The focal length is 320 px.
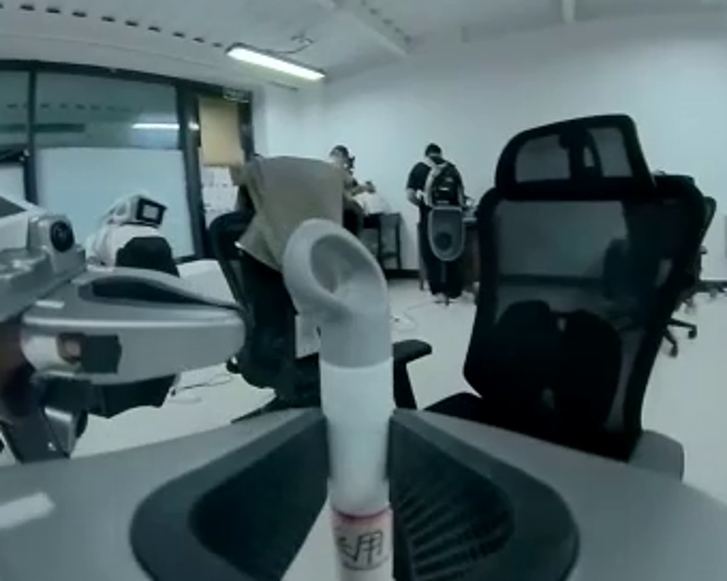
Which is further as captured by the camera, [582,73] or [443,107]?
[443,107]

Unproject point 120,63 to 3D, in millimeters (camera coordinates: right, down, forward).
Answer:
(-2431, -2184, 2259)

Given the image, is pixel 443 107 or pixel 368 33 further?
pixel 443 107

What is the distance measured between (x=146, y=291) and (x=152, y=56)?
3.692m

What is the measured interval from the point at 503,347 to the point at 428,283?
2.315 metres

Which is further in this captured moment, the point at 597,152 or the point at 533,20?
the point at 533,20

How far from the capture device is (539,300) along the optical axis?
2.273 feet

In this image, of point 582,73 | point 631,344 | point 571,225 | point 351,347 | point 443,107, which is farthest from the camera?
point 443,107

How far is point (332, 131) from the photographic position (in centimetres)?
389.7

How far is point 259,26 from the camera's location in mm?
2501

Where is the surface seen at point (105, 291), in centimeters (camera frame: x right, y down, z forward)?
(-14.3, 0.4, 15.2)

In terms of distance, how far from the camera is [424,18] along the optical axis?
2.594 meters

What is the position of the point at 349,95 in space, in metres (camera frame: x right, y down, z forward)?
(-0.178, -2.483, 3.648)

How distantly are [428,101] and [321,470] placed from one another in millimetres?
3835

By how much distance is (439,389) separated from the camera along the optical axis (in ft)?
5.608

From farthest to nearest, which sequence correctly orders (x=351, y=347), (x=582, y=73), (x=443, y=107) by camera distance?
(x=443, y=107), (x=582, y=73), (x=351, y=347)

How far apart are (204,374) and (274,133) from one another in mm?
3119

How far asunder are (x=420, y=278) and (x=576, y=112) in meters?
2.377

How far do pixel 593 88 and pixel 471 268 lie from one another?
214.2 centimetres

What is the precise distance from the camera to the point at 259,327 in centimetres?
111.7

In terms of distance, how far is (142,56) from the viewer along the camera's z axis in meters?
2.279

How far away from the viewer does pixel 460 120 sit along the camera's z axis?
3070mm

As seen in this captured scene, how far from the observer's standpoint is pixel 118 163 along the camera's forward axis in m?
2.576
